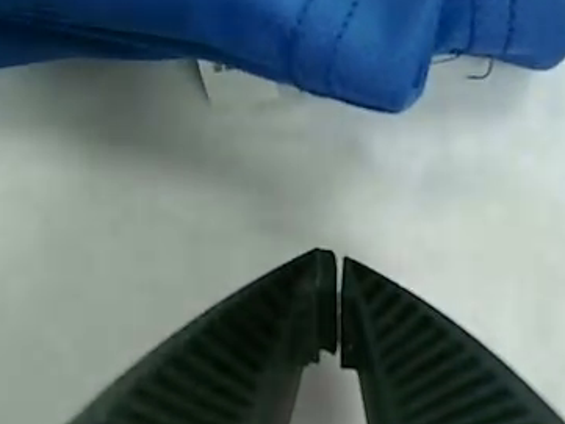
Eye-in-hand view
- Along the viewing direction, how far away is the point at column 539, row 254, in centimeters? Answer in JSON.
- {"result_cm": 12.9}
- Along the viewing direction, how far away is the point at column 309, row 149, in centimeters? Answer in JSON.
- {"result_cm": 14.2}
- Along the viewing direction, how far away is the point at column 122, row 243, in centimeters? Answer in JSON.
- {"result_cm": 15.1}
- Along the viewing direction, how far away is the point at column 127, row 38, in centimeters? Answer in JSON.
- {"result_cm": 12.3}
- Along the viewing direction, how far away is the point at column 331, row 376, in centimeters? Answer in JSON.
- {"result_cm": 13.8}
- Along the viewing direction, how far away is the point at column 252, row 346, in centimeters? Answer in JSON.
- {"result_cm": 10.7}
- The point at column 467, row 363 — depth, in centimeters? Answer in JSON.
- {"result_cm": 9.9}
